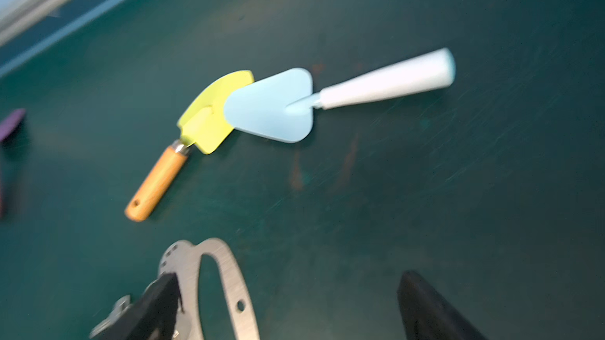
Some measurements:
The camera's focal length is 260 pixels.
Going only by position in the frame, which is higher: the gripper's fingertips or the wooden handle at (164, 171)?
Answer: the wooden handle at (164, 171)
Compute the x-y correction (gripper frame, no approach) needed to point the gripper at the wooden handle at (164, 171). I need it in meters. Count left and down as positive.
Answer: (0.123, 0.067)
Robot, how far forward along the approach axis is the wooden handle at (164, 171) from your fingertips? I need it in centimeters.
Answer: 16.7
